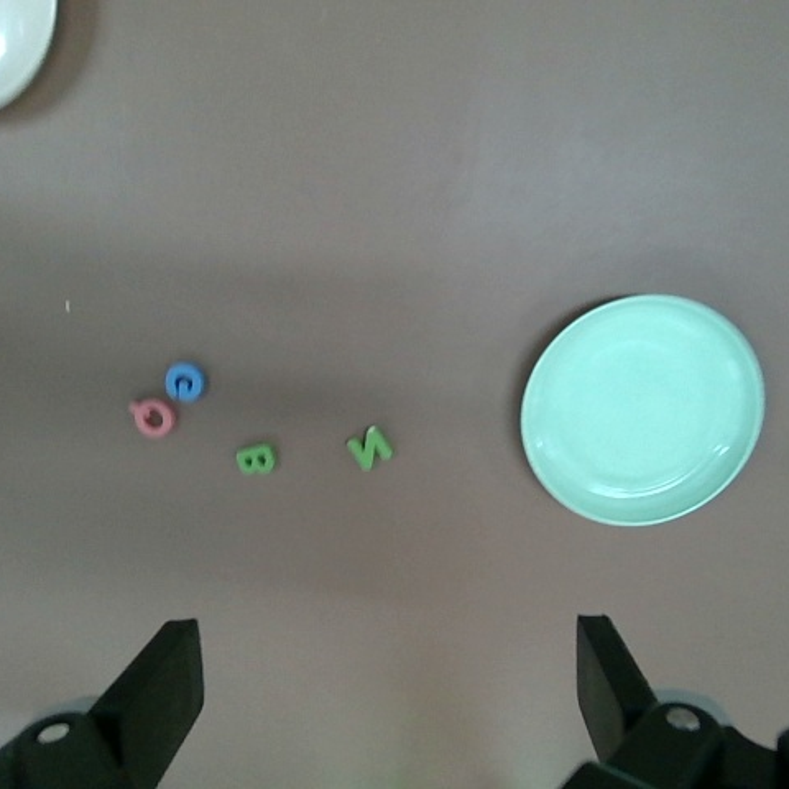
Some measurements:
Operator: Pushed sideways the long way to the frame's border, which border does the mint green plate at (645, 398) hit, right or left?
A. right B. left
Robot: B
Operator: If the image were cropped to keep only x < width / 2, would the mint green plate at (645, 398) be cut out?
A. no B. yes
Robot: B
